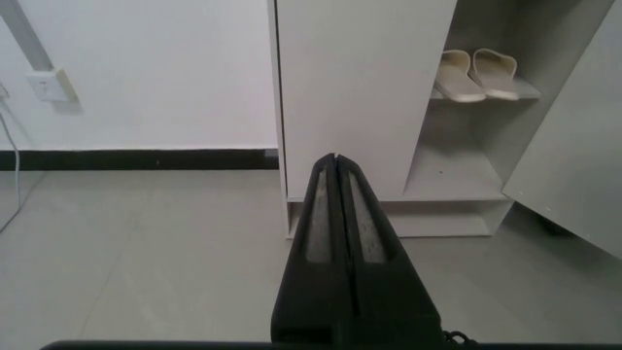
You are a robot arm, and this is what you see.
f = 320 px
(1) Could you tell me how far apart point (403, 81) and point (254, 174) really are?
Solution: Around 52.8 cm.
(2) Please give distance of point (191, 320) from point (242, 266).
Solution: Around 13.9 cm.
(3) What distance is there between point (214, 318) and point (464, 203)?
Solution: Around 62.2 cm.
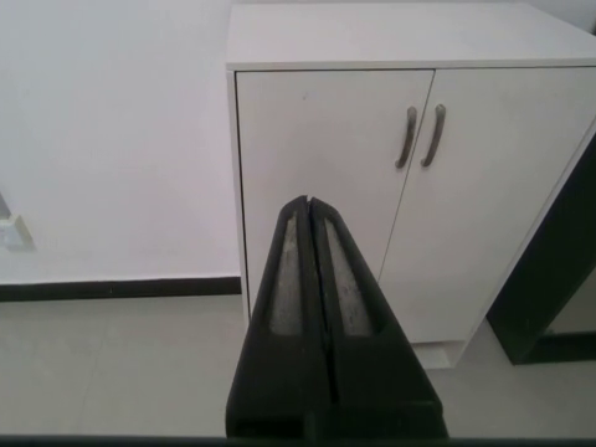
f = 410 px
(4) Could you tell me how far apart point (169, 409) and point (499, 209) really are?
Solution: Around 76.7 cm.
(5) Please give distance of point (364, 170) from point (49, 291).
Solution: Around 90.6 cm.
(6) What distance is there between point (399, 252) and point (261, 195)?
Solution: Around 26.5 cm.
